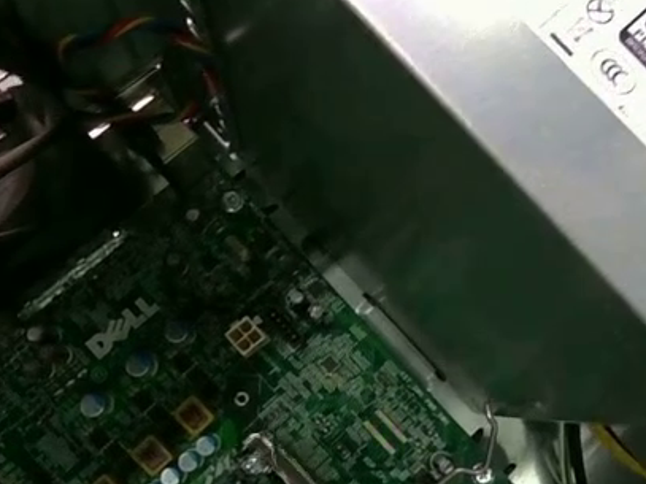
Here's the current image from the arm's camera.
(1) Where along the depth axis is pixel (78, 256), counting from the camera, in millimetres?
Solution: 225 millimetres
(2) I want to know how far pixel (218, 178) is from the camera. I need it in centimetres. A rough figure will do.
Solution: 23 centimetres
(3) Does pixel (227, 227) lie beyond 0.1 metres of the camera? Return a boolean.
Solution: true
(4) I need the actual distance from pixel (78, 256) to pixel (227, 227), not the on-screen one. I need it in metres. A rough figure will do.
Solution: 0.05 metres
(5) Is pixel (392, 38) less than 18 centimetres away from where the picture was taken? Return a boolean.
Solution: true
